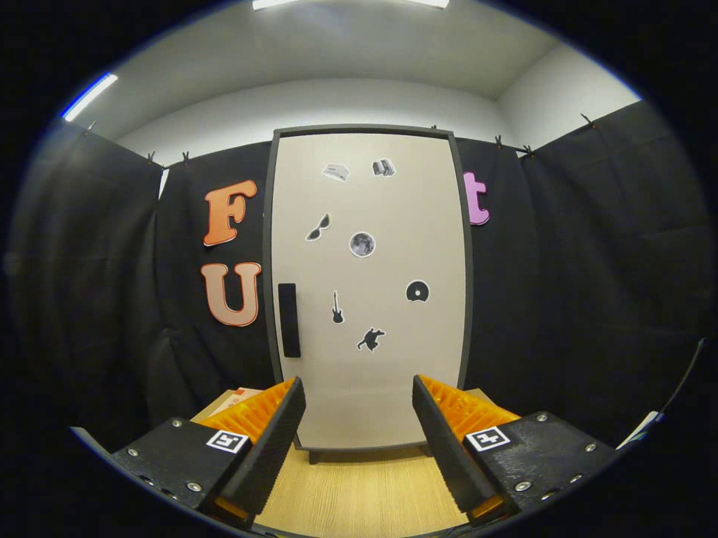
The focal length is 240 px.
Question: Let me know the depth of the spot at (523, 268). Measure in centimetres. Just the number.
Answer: 104.5

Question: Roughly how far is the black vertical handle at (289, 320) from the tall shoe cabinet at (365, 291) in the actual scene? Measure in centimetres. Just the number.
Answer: 14.2

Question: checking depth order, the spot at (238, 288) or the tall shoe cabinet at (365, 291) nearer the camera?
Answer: tall shoe cabinet at (365, 291)

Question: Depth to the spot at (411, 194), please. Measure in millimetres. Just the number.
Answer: 414

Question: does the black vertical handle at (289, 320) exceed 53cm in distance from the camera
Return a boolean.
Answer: False

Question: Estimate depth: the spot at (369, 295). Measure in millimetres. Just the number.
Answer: 413

